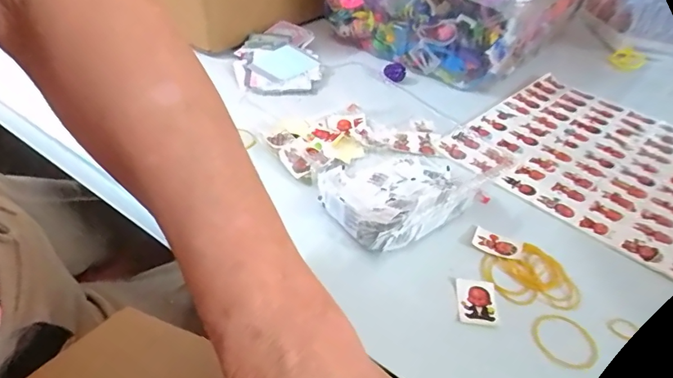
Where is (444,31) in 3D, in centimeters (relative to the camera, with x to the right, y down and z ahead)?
(14.2, -20.7, 59.1)

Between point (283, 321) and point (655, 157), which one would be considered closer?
point (283, 321)

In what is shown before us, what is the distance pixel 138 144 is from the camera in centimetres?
18.0

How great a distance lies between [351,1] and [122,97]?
1.817 ft

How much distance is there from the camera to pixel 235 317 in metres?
0.161

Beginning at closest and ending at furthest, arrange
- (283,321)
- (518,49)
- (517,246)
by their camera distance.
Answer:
1. (283,321)
2. (517,246)
3. (518,49)

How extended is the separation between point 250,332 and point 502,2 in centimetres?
49.9

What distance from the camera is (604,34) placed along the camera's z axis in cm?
74.0

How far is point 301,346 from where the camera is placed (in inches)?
6.31

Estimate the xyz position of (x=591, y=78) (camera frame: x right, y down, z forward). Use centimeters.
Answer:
(45.5, -19.8, 80.4)

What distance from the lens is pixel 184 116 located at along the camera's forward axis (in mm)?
184

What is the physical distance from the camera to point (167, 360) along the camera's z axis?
24.2 centimetres

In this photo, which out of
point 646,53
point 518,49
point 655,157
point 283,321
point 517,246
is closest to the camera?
point 283,321

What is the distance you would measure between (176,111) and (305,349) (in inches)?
4.18

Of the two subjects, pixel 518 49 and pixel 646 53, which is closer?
pixel 518 49

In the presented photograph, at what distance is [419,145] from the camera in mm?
504

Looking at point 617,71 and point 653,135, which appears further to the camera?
point 617,71

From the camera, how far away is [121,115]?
0.180m

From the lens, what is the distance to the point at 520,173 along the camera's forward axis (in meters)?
0.472

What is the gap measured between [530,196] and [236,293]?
1.203ft

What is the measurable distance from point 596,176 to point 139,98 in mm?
469

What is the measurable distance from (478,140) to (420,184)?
0.132 metres

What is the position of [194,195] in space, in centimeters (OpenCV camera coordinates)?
(-5.5, 0.3, 17.4)
